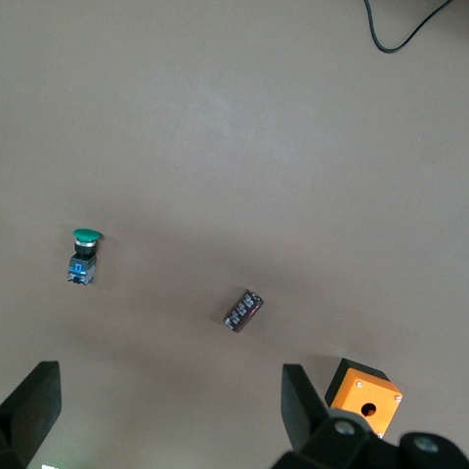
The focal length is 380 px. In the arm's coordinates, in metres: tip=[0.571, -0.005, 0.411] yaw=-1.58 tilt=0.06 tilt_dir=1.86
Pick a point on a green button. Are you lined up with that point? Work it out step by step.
Green button: pixel (85, 234)
Where the gripper would land: (206, 238)
Gap right in the picture ≈ -0.176 m
Gap up in the picture ≈ 0.010 m
Picture right, in the arm's axes = (cos(yaw), sin(yaw)) = (cos(-1.58), sin(-1.58)) = (-0.009, -1.000)
Picture up, in the arm's axes = (-sin(yaw), cos(yaw)) = (1.000, -0.009)
Move = gap right * picture right + gap up * picture up = -0.176 * (-0.009, -1.000) + 0.010 * (1.000, -0.009) = (0.012, 0.176) m
Target = tip + move = (0.571, -0.005) + (0.012, 0.176) = (0.583, 0.171) m
Distance to move = sqrt(0.012^2 + 0.176^2) = 0.176 m
Lined up (within 0.02 m)? 0.176 >= 0.02, so no
